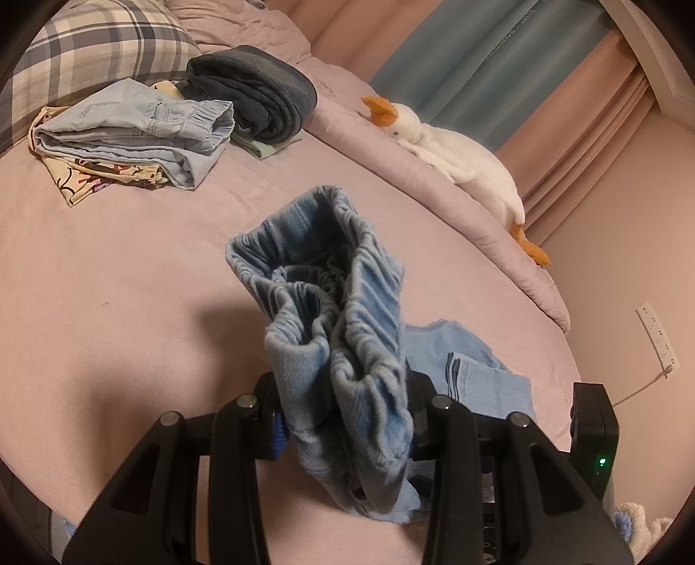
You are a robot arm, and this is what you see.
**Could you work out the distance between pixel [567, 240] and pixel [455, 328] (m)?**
1.59 m

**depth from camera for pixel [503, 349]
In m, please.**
0.37 m

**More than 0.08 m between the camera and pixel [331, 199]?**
Yes

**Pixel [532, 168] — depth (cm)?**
115 cm

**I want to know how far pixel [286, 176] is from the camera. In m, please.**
0.33 m

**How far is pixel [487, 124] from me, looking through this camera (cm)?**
104 cm

